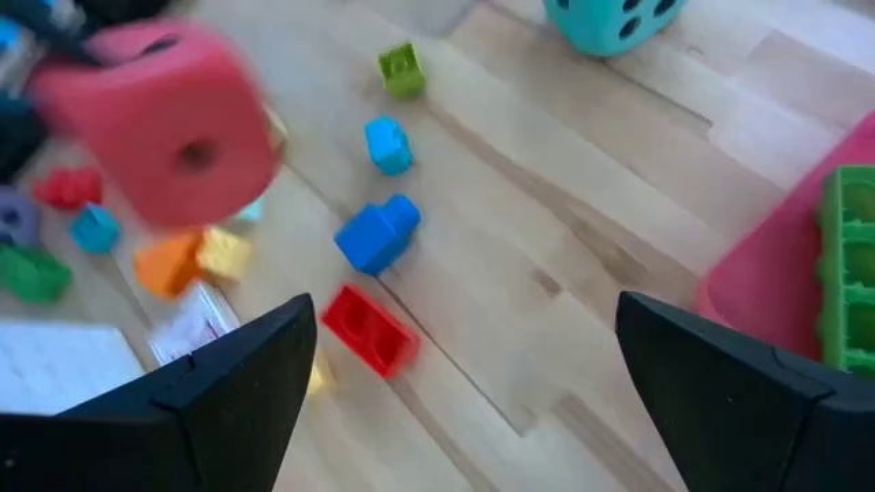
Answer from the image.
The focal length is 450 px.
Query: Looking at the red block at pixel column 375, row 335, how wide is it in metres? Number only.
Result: 0.033
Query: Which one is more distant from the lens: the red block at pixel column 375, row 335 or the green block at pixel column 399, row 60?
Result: green block
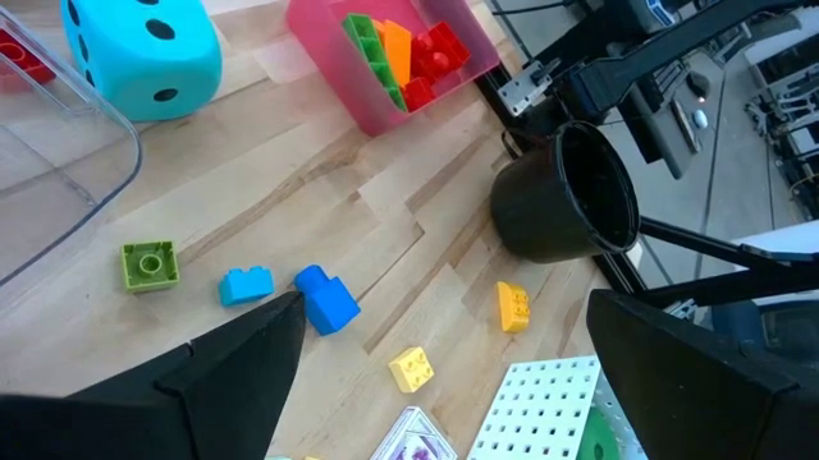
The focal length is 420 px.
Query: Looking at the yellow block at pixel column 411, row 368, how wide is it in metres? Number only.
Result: 0.033
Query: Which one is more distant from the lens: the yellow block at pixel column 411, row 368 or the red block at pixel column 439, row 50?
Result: red block
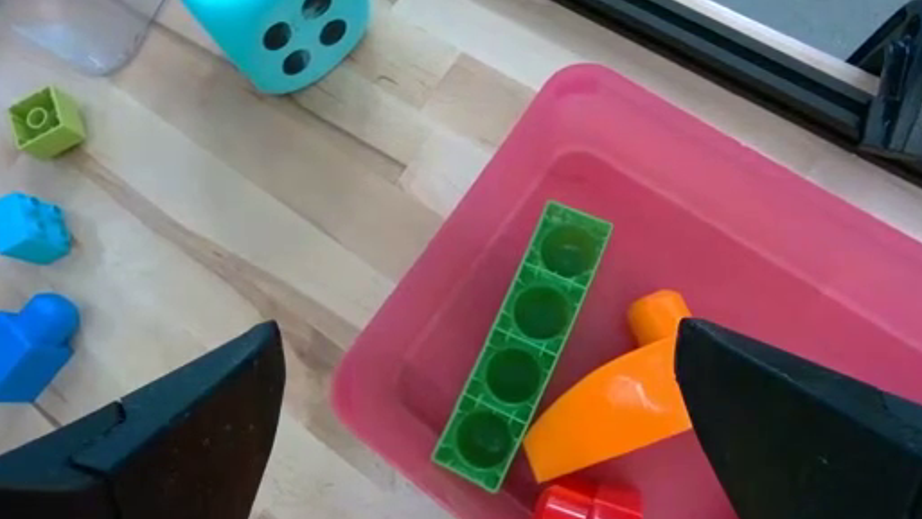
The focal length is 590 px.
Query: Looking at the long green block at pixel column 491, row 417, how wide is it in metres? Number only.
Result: 0.031
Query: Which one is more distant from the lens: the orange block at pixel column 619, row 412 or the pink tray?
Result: pink tray
